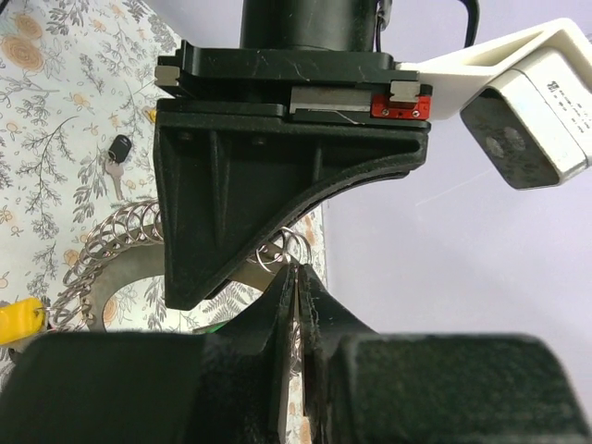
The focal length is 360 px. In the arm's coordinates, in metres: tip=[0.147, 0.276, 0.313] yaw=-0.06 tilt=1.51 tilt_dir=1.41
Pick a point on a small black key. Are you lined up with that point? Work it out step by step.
Small black key: pixel (120, 148)
Spot straight below the gripper: (252, 284)
Gap right in the picture: about 0.034 m, after correcting for the viewing angle (in raw pixels, the point is left of the landing spot)
Gap up in the picture: about 0.270 m
Picture right, in the arm's axes = (cos(yaw), sin(yaw)) = (cos(-0.06), sin(-0.06)) = (0.998, -0.060)
Picture up, in the arm's axes = (-sin(yaw), cos(yaw)) = (0.060, 0.998)
Move = gap right * picture right + gap up * picture up = 0.034 * (0.998, -0.060) + 0.270 * (0.060, 0.998) = (0.050, 0.267) m
New position = tip + move = (0.147, 0.276) + (0.050, 0.267) = (0.197, 0.543) m
Length of the move = sqrt(0.050^2 + 0.267^2) = 0.272 m
Lined up (within 0.02 m)? 0.272 >= 0.02, so no
